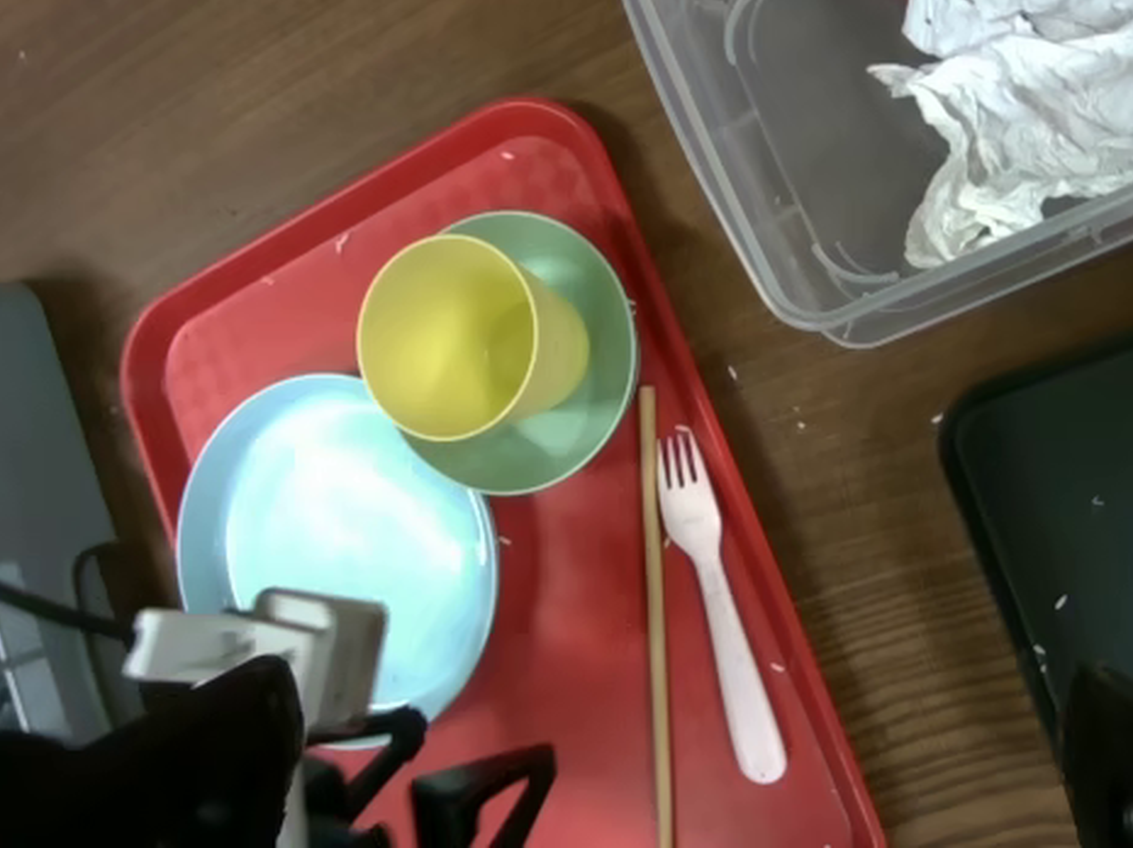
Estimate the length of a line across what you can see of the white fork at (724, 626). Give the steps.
Physical size ≈ 15.9 cm
Edge pixels: (667, 438), (772, 780)
Size in the image = √((772 − 667)² + (780 − 438)²) = 358 px
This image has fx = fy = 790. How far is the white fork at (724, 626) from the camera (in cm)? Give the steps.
Distance = focal length × physical size / size in the image = 790 × 15.9 / 358 = 35.1 cm
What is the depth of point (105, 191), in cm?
45.0
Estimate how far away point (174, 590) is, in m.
0.440
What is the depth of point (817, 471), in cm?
35.0
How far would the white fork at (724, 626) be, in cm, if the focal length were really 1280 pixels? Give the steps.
Distance = focal length × physical size / size in the image = 1280 × 15.9 / 358 = 56.8 cm
